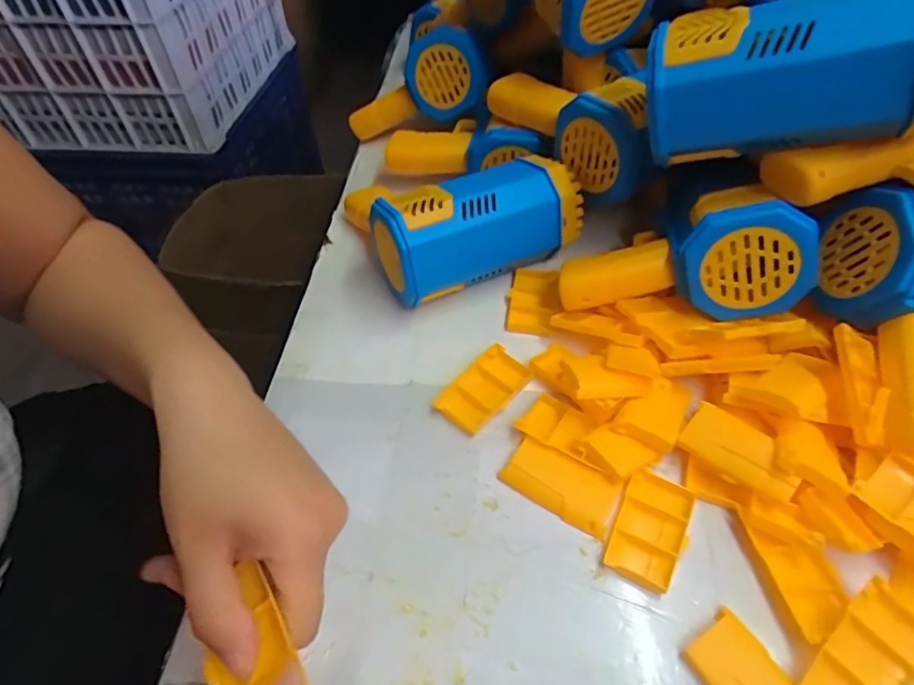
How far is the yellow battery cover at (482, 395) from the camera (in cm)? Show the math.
Edge pixels: (449, 421), (514, 359)
True size ≈ 6.1 cm
Size in pixels = √((514 - 449)² + (421 - 359)²) = 90 px
Focal length ≈ 540 px
Distance = focal length × true size / size in pixels = 540 × 6.1 / 90 = 36.6 cm
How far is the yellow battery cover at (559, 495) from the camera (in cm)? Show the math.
Edge pixels: (508, 459), (614, 512)
True size ≈ 7.0 cm
Size in pixels = √((614 - 508)² + (512 - 459)²) = 119 px
Distance = focal length × true size / size in pixels = 540 × 7.0 / 119 = 31.8 cm
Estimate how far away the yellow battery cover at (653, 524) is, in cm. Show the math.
Edge pixels: (668, 481), (631, 581)
True size ≈ 6.0 cm
Size in pixels = √((668 - 631)² + (581 - 481)²) = 107 px
Distance = focal length × true size / size in pixels = 540 × 6.0 / 107 = 30.3 cm
